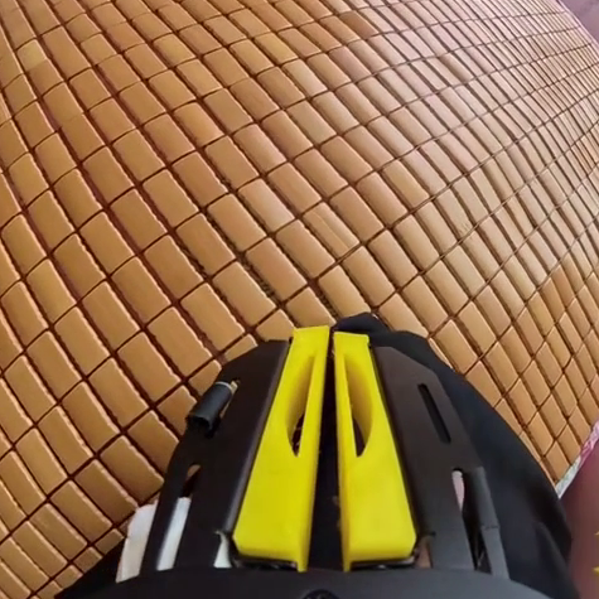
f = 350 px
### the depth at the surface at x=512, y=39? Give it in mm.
405 mm

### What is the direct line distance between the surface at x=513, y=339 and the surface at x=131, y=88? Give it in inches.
16.0 in

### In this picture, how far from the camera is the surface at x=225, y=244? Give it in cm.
25.2 cm

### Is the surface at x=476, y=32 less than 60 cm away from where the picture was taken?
yes

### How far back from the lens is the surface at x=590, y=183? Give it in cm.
37.2 cm

